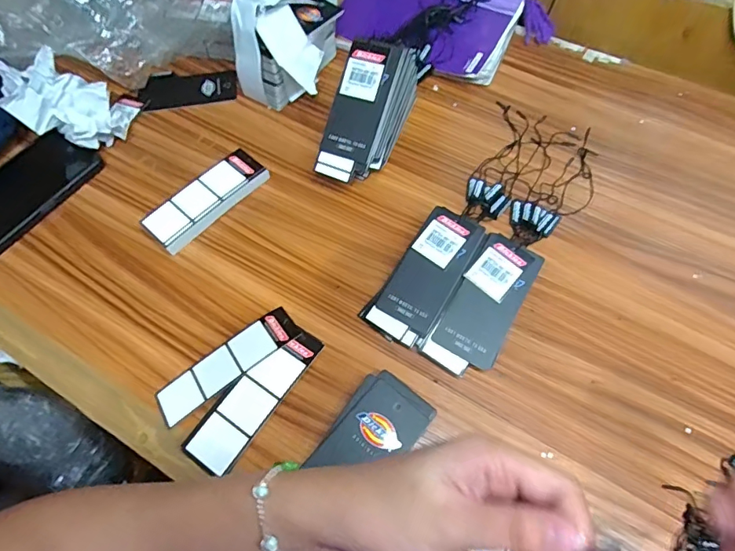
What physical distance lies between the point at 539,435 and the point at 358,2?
0.531m

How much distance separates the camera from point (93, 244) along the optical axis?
448mm

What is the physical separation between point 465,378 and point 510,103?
317 mm

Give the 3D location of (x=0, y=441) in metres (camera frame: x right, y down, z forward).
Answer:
(-0.371, 0.168, 0.481)

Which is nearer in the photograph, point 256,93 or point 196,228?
point 196,228

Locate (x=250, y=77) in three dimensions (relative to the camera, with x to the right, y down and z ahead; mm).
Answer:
(-123, -208, 498)

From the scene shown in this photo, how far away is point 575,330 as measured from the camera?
39.3cm

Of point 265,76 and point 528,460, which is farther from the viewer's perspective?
point 265,76

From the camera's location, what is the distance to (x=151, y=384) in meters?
0.382

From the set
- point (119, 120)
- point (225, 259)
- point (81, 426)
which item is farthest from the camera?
point (81, 426)

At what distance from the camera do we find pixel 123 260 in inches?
17.40

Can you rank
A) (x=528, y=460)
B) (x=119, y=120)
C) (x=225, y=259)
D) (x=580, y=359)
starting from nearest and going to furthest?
(x=528, y=460)
(x=580, y=359)
(x=225, y=259)
(x=119, y=120)

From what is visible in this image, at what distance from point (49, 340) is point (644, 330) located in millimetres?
494

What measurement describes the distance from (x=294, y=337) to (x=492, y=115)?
0.324m

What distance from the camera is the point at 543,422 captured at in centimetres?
36.1

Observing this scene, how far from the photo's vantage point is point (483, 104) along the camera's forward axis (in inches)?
20.56

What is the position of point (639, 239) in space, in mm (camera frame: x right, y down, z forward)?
(252, -34, 440)

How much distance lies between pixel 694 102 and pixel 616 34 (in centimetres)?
12.2

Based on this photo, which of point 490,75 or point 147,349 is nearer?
point 147,349

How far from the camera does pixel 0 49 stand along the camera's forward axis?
0.476 m

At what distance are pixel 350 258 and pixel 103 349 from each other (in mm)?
222

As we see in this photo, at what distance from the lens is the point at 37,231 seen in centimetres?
45.2

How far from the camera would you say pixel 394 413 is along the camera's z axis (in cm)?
34.9
